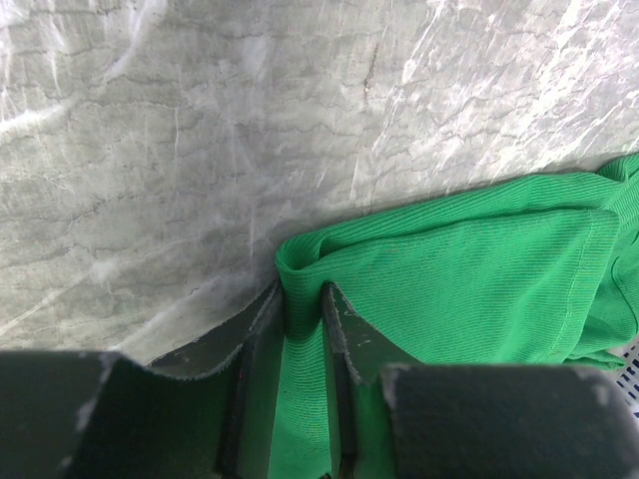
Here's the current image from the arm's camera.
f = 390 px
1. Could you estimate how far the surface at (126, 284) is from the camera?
Approximately 12.1 centimetres.
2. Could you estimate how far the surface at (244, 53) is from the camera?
Approximately 10.3 centimetres.
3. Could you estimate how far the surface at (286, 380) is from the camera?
Approximately 16.7 centimetres.
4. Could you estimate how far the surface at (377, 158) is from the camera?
Approximately 14.3 centimetres.
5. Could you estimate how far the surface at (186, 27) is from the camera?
Approximately 9.4 centimetres.
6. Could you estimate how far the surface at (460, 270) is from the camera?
Approximately 19.1 centimetres.
